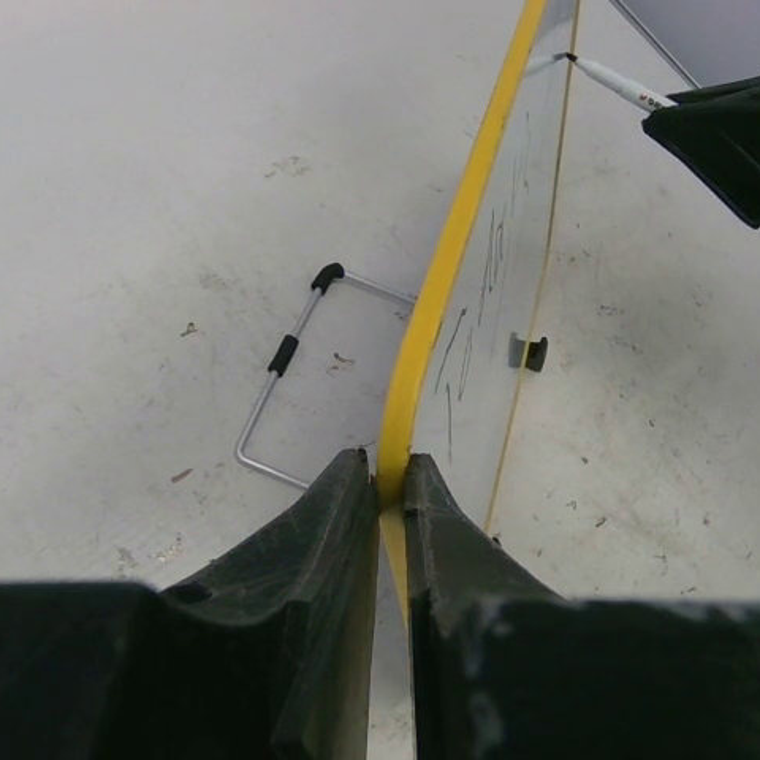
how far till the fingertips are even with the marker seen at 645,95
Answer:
0.266m
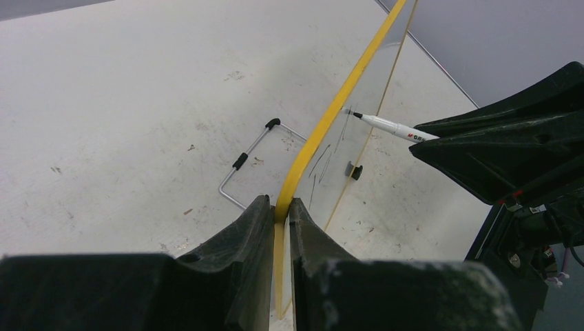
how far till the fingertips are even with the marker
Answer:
0.090m
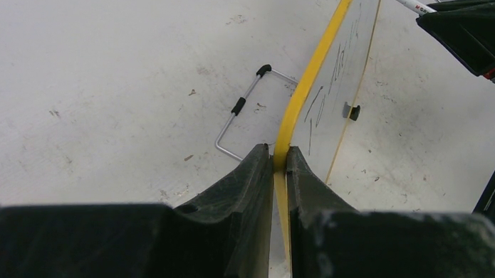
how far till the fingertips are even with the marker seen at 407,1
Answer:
0.204m
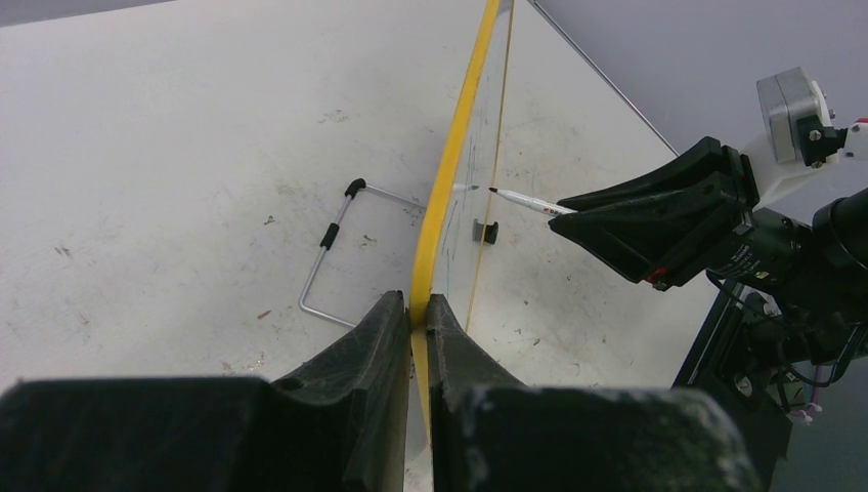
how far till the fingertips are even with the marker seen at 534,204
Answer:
0.176m
